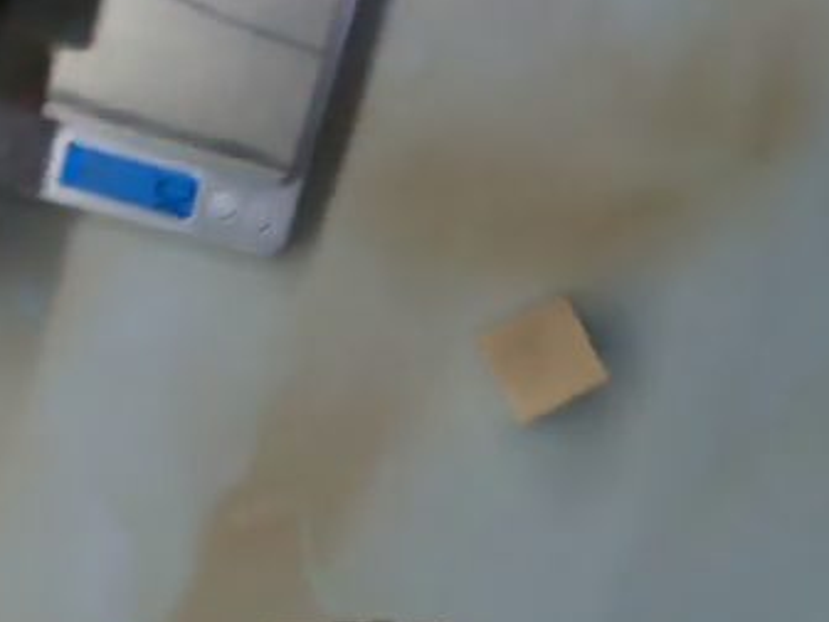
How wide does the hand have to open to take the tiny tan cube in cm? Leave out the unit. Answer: 3.0
